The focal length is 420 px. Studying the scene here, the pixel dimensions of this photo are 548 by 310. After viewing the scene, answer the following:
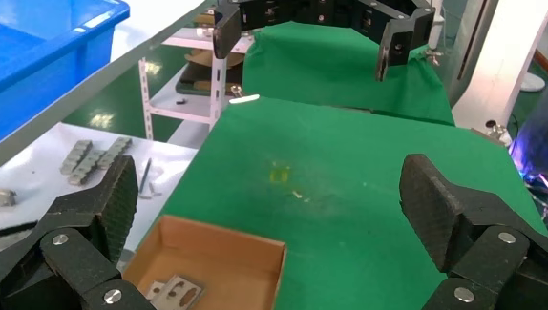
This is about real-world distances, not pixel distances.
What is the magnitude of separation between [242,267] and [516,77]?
5.751ft

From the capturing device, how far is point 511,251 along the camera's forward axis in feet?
0.352

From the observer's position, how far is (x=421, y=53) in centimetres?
139.6

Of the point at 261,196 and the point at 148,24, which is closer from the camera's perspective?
the point at 148,24

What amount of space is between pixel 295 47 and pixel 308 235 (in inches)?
36.18

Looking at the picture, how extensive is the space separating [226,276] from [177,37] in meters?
1.267

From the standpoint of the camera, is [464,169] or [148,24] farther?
[464,169]

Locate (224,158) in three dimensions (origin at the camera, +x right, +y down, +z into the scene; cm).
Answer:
(-9.6, 0.7, 78.9)

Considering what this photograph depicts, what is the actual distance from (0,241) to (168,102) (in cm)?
128.5

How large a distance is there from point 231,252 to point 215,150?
0.272 m

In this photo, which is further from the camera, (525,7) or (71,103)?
(525,7)

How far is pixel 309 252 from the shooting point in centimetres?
62.7

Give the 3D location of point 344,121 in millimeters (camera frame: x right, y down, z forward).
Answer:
(154, -75, 943)

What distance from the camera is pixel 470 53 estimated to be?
1.880 m

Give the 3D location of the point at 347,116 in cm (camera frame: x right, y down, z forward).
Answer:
(16.4, -8.8, 96.6)

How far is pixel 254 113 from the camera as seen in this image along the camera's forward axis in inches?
36.82

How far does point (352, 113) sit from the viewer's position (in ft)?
3.218

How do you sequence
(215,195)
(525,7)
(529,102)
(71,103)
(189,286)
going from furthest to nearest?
(529,102), (525,7), (215,195), (189,286), (71,103)

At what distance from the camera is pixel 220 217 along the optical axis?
26.12 inches

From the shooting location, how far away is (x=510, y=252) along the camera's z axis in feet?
0.351

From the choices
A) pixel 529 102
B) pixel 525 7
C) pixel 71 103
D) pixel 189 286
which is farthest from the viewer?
pixel 529 102

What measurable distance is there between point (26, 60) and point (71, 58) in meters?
0.063

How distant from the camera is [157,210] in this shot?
82.1 centimetres
